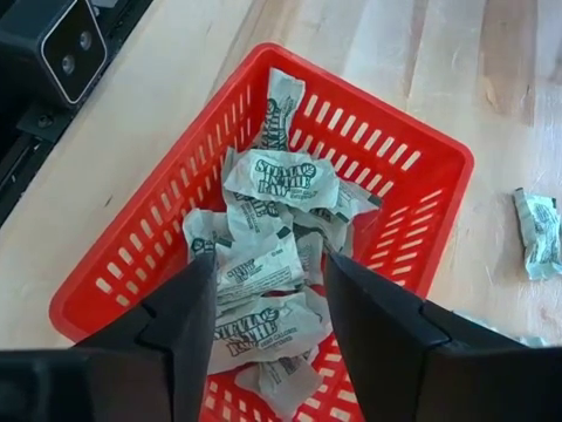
Prompt: For the red basket at (390,154) to end up at the packet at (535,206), does it shift right or left?
Response: right

Prompt: If the gripper moves 0.23 meters forward, will its fingertips overshoot the packet? (Y/N)
Response: Y

